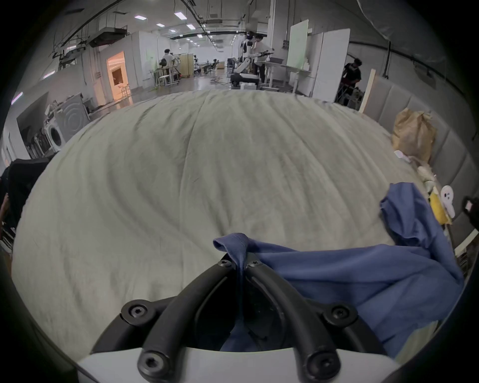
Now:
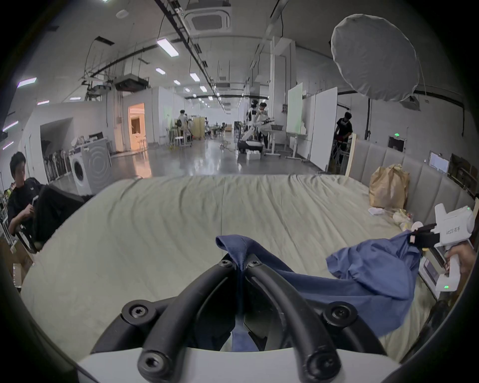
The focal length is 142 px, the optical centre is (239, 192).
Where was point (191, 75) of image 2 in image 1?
[176, 14]
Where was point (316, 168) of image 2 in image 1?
hidden
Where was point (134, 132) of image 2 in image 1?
[116, 83]
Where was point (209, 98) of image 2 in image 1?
[199, 36]
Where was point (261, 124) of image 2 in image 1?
[258, 56]
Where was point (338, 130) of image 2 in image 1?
[345, 74]
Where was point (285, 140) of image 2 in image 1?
[284, 77]
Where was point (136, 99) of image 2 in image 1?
[114, 49]
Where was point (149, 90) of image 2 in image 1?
[128, 37]
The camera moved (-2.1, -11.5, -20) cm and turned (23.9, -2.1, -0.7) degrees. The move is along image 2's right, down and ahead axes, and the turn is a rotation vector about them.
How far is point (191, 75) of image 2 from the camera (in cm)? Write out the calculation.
Same point in image 1: (176, 14)
Lens distortion: too large to triangulate
Depth by eye ~ 510.1 cm
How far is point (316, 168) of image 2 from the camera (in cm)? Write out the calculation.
Same point in image 1: hidden, so can't triangulate
Depth by eye ~ 295.2 cm
